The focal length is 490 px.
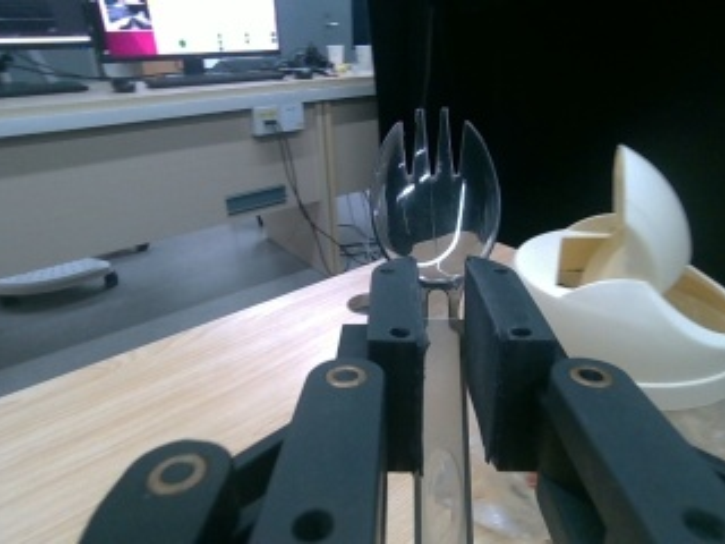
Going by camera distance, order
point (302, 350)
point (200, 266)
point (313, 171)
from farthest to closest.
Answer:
point (200, 266)
point (313, 171)
point (302, 350)

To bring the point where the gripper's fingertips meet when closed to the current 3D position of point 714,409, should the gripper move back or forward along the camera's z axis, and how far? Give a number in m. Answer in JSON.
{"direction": "forward", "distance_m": 0.111}

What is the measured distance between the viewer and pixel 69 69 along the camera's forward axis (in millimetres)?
1801

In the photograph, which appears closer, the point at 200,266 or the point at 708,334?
the point at 708,334

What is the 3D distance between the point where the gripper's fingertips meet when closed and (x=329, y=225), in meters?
1.70

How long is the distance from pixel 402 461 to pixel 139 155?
1.47 metres

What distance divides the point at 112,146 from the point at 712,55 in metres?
1.38

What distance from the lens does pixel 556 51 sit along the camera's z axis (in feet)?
3.79

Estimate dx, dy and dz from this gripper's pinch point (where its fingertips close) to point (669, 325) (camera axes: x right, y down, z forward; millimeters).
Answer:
(125, 17, 105)

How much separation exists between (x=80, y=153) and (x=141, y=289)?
674 millimetres

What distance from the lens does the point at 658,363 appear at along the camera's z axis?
22.0 cm

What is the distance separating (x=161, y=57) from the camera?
1.62 m

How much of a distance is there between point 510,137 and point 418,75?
340 millimetres

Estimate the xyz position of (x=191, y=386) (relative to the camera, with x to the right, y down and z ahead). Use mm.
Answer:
(-153, 103, 450)

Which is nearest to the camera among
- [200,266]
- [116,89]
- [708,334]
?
[708,334]

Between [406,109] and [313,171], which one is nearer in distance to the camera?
[406,109]

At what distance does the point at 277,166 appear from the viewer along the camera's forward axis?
5.305 ft

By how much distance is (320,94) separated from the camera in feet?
5.24

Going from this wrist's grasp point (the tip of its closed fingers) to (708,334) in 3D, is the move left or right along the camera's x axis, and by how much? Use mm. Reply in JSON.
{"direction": "right", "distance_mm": 146}

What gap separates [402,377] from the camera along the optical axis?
75 mm

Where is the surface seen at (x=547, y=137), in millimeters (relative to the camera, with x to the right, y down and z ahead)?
(471, -344, 1226)

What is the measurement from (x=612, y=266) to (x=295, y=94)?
1.47m

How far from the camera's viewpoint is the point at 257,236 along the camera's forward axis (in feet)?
7.38

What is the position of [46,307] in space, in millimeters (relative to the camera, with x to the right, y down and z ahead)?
(-1089, 121, 1752)

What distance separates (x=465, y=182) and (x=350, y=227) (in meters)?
1.89

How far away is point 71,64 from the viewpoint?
1788 mm

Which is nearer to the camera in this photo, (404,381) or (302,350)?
(404,381)
